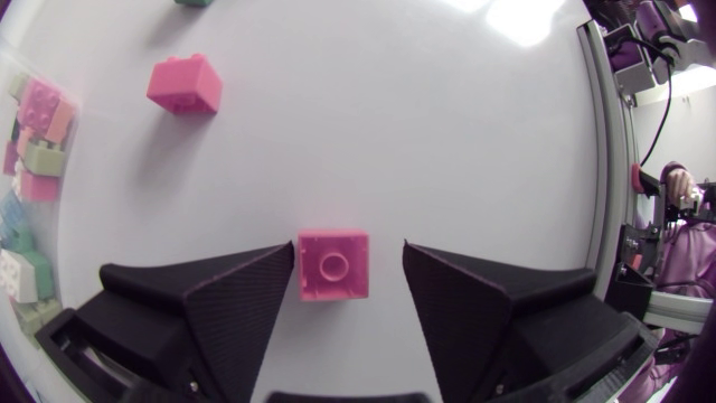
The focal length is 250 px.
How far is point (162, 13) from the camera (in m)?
0.12
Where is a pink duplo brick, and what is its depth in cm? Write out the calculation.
Position in the image: (331, 247)
Edges: (299, 265), (367, 265)
Apparent span = 367 - 299 = 68 px
Physical span ≈ 3.1 cm
Depth = focal length * physical span / apparent span = 250 * 3.1 / 68 = 11.4 cm
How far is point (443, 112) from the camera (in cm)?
14.5
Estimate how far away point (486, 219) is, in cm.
14.6
